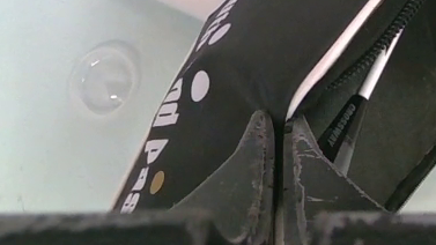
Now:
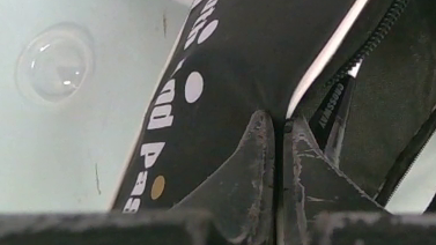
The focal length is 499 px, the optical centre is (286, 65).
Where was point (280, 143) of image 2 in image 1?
on the gripper
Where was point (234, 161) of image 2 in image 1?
on the gripper
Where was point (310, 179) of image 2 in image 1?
on the gripper
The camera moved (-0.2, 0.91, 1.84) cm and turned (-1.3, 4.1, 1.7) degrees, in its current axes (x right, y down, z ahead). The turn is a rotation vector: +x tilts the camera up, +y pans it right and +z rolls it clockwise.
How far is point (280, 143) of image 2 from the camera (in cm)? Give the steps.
Same point in image 1: it moves with the camera, so can't triangulate
Depth by eye ≈ 12.0 cm
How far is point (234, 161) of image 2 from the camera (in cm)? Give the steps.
Same point in image 1: it moves with the camera, so can't triangulate
Depth by eye ≈ 10.4 cm
